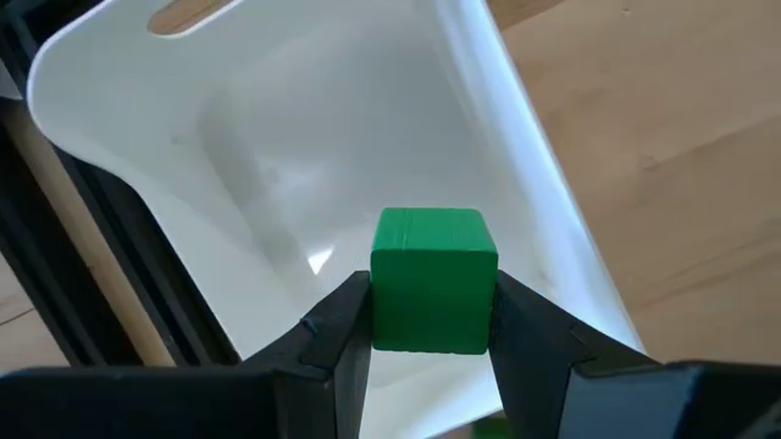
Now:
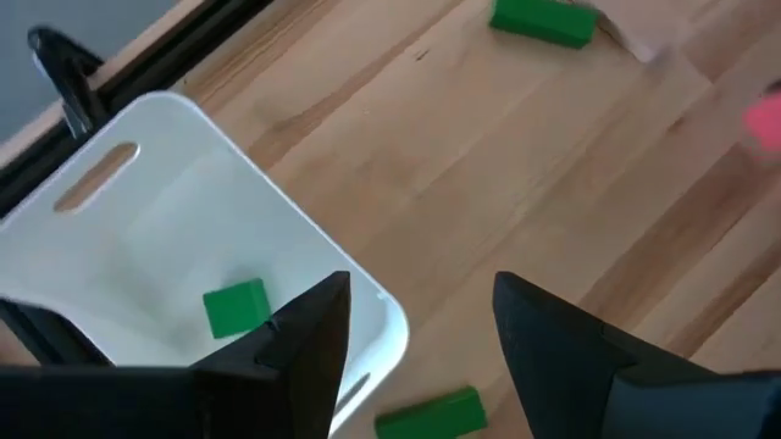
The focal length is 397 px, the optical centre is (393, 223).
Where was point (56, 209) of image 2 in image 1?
[150, 26]
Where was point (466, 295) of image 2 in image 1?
[650, 320]
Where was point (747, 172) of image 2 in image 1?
out of view
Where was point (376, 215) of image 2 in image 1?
[578, 174]
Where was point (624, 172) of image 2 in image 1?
out of view
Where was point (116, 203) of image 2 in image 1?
[231, 40]
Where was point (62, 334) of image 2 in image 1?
[127, 198]
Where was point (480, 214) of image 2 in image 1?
[723, 222]
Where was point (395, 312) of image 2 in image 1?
hidden
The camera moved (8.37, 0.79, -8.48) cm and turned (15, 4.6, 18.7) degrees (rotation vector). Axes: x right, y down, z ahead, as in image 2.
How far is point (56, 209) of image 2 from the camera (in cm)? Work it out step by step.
In image 1: (150, 26)
Lens distortion: small
Without the rotation = (150, 26) rotated by (-15, -4.6, -18.7) degrees = (88, 223)
Shift in x = 88 - 56 = 32 px
Pixels from centre = 88 - 393 = -305 px
Depth = (focal length * move right - pixels from centre * move ahead) / shift = (397 * 8.37 - (-305) * (-8.48)) / 32 = (3322.89 - 2586.4) / 32 = 736.49 / 32 = 23.0 cm
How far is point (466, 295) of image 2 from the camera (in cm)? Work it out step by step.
In image 1: (650, 320)
Lens distortion: small
Without the rotation = (650, 320) rotated by (-15, -4.6, -18.7) degrees = (658, 341)
Shift in x = 658 - 466 = 192 px
Pixels from centre = 658 - 393 = 265 px
Depth = (focal length * move right - pixels from centre * move ahead) / shift = (397 * 8.37 - 265 * (-8.48)) / 192 = (3322.89 - (-2247.2)) / 192 = 5570.09 / 192 = 29.0 cm
